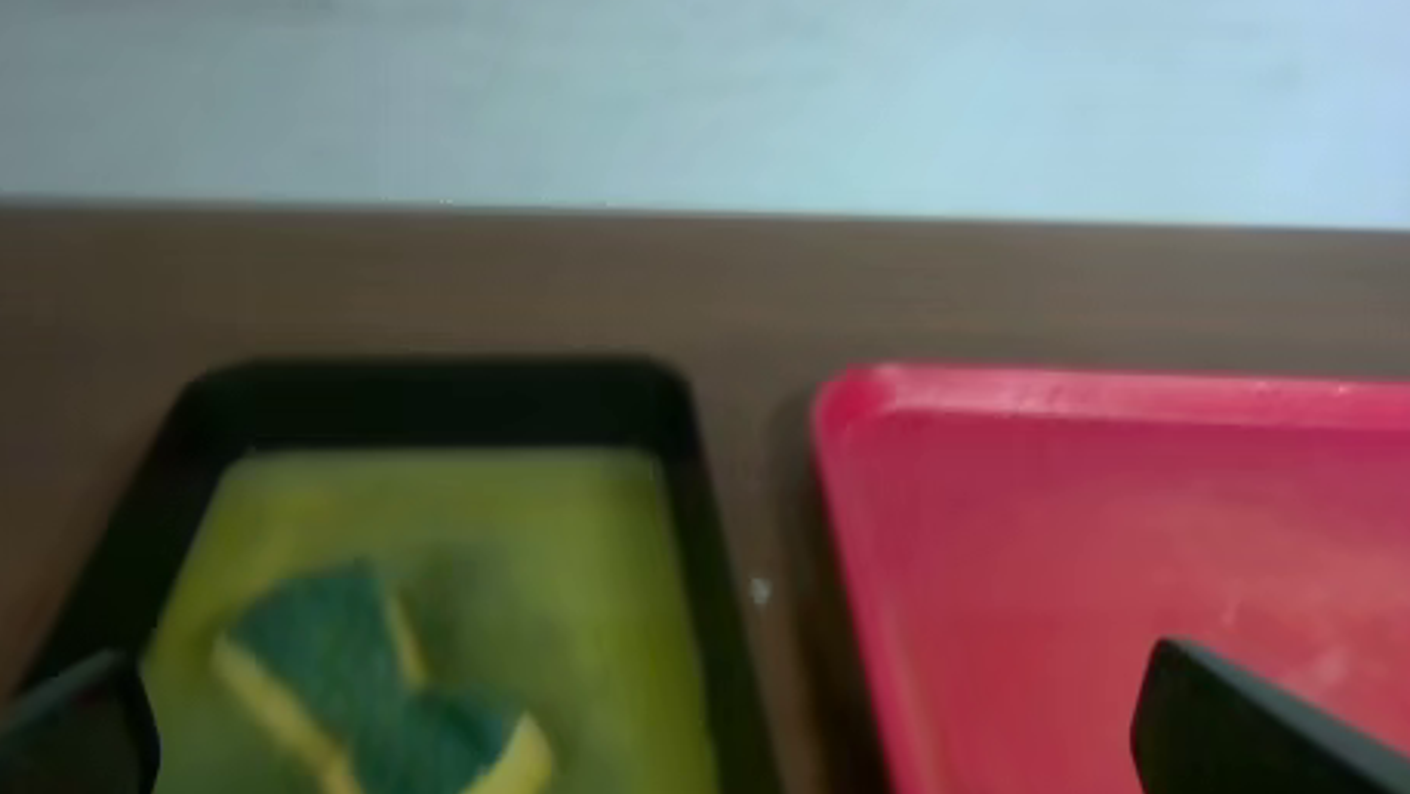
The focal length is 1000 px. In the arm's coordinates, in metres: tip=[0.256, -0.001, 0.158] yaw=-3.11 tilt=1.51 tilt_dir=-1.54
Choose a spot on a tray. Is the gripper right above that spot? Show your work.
Tray: pixel (1365, 530)
Where the gripper would land: below the picture
Error right in the picture ≈ 0.278 m
Error up in the picture ≈ 0.230 m
Picture right, in the arm's axes = (cos(yaw), sin(yaw)) = (cos(-3.11), sin(-3.11)) = (-1.000, -0.032)
Picture up, in the arm's axes = (-sin(yaw), cos(yaw)) = (0.032, -1.000)
Move = error right × picture right + error up × picture up = 0.278 × (-1.000, -0.032) + 0.230 × (0.032, -1.000) = (-0.271, -0.239) m
Goal = tip + move = (0.256, -0.001) + (-0.271, -0.239) = (-0.015, -0.240) m
Length of the move = √((-0.271)² + (-0.239)²) = 0.361 m
Lined up (within 0.02 m)? 0.361 ≥ 0.02, so no
